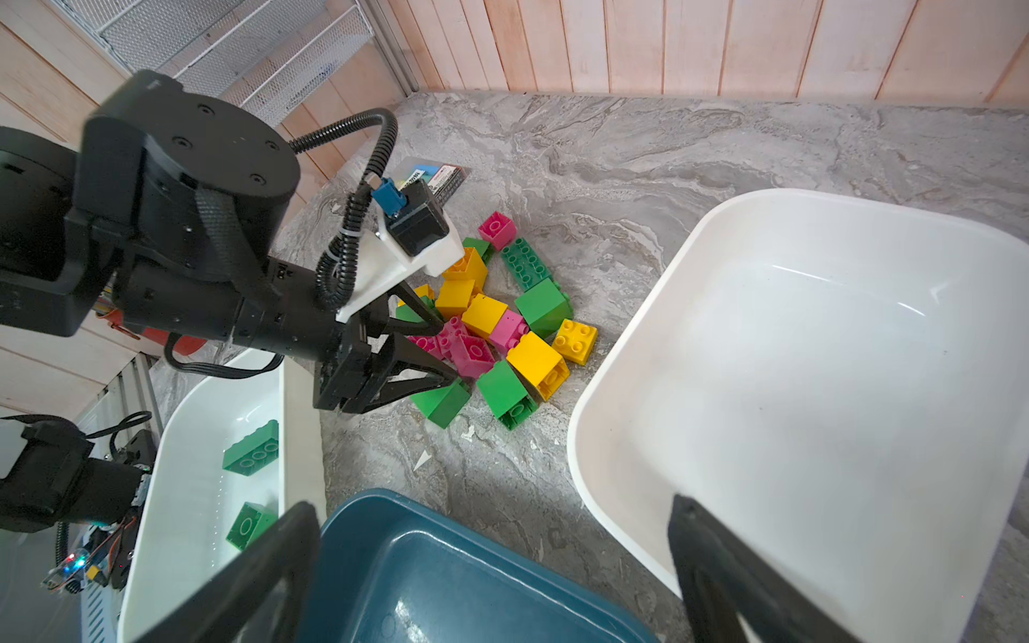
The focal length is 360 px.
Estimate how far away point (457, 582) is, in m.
0.262
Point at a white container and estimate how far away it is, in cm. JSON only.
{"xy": [809, 387], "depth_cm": 23.8}
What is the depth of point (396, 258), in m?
0.218
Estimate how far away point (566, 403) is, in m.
0.300
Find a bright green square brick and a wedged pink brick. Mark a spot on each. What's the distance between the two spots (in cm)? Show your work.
Bright green square brick: at (441, 403), depth ≈ 31.4 cm
Wedged pink brick: at (512, 327), depth ≈ 32.3 cm
Offset in the image plane ≈ 8.8 cm
Depth offset = 32.3 - 31.4 = 0.9 cm
Straight-line distance = √(offset in the image plane² + depth offset²) = √(8.8² + 0.9²) = 8.8 cm
